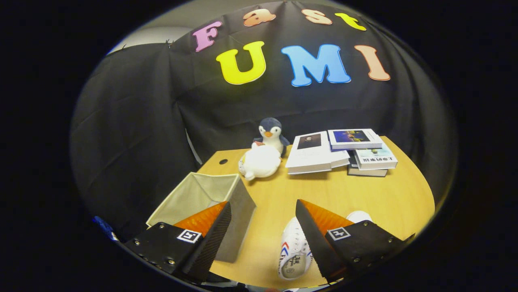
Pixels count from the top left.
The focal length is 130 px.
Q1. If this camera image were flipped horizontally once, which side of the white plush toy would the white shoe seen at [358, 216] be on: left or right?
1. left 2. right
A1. 1. left

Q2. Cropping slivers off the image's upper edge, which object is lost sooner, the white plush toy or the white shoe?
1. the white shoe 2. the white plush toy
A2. 2. the white plush toy

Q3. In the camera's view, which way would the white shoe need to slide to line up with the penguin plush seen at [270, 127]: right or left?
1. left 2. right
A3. 1. left

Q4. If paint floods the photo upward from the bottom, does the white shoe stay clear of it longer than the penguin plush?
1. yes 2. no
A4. 2. no

